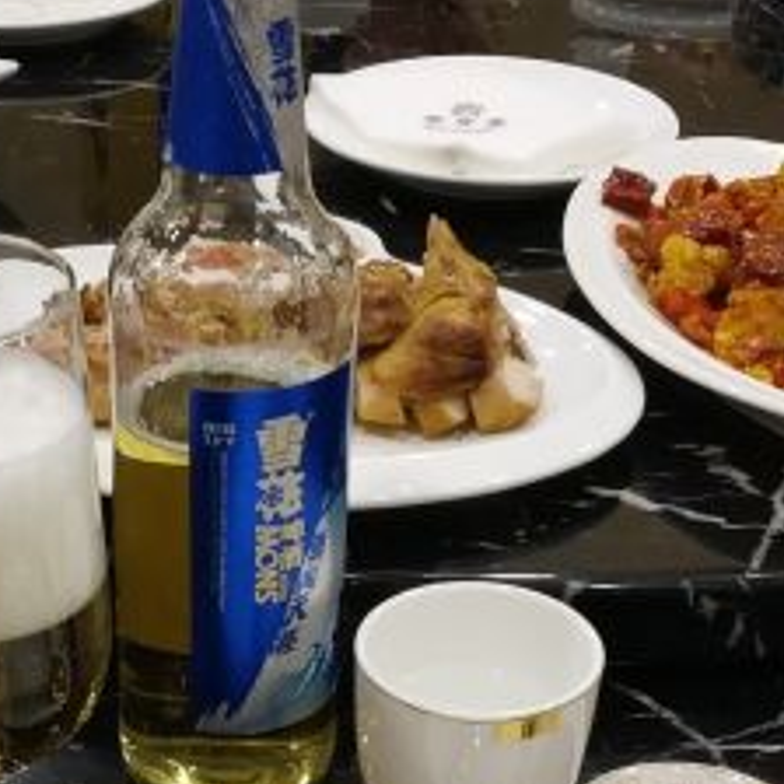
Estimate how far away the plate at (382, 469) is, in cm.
83.7
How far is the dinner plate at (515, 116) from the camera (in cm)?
118.0
